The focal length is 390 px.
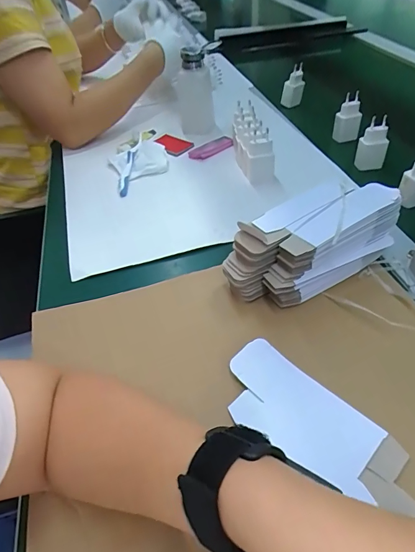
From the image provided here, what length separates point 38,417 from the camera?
26.0cm

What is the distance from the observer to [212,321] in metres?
0.413

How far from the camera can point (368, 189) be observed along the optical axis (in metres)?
0.432

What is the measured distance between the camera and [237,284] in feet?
1.311

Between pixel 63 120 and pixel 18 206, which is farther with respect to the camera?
pixel 18 206

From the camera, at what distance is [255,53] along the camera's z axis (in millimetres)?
1210

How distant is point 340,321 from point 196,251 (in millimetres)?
193

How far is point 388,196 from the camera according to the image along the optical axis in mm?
407

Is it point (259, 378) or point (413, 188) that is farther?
point (413, 188)

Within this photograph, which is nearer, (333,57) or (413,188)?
(413,188)

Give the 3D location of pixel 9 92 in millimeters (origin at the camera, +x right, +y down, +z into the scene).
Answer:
(-330, -306, 645)

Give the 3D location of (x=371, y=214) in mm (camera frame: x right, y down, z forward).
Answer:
(167, -63, 392)

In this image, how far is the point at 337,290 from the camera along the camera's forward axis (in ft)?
1.419

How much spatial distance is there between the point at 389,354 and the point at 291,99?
62.1 centimetres

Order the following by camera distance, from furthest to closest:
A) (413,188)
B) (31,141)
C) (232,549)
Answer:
(31,141) > (413,188) > (232,549)

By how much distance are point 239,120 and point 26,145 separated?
400 millimetres

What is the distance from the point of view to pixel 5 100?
2.200ft

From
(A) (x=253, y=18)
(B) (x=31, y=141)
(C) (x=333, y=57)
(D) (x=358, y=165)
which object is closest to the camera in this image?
(D) (x=358, y=165)

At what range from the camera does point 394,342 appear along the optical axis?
383 mm

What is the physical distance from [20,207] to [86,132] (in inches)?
8.84

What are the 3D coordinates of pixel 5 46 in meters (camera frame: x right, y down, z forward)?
(-0.315, -0.360, 0.605)

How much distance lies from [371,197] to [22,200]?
69.3cm

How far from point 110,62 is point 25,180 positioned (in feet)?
1.438
